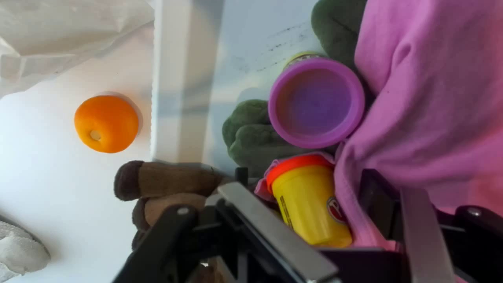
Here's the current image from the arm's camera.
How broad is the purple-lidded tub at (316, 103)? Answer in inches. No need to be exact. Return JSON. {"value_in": 2}
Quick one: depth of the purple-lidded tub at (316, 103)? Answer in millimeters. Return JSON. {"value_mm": 161}
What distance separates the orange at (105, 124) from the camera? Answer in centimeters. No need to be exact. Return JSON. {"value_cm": 36}
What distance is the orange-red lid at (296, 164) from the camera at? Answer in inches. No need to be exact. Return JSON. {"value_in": 7}
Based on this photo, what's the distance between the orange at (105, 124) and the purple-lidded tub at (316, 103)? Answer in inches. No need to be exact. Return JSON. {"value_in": 12}
